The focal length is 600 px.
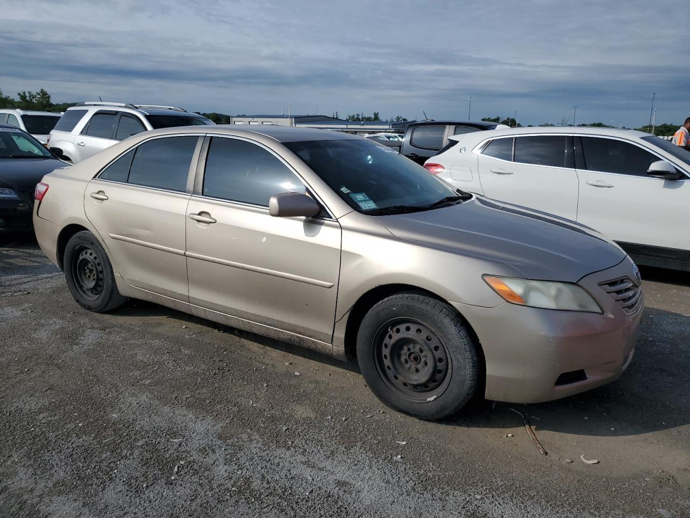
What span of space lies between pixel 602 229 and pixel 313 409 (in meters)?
4.49

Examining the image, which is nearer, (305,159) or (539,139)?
(305,159)

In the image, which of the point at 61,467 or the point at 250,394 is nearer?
the point at 61,467

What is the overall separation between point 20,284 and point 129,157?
2249 mm

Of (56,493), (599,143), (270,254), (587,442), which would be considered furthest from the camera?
(599,143)

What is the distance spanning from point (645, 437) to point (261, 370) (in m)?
2.42

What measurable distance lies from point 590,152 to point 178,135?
4661mm

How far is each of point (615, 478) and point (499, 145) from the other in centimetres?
529

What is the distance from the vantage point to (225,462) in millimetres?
3072

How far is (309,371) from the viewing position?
13.8 ft

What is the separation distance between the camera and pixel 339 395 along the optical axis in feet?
12.6

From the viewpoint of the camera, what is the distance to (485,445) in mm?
3262

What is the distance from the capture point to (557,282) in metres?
3.19

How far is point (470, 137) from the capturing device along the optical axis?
7.99m

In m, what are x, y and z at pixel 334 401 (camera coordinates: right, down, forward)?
(-0.07, 0.89, 3.76)

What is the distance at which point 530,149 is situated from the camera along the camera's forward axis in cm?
731

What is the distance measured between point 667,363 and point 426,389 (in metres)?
2.03

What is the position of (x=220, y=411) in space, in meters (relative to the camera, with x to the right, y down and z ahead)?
(-0.74, 0.91, 3.60)

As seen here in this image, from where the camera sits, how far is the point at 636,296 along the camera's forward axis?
142 inches

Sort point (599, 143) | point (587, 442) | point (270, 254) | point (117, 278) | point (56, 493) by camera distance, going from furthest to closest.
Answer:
point (599, 143) > point (117, 278) > point (270, 254) > point (587, 442) > point (56, 493)

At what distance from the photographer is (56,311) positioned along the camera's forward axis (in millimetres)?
5320

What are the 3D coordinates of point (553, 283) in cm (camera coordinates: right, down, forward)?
(110, 13, 319)

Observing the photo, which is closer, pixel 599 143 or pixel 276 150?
pixel 276 150
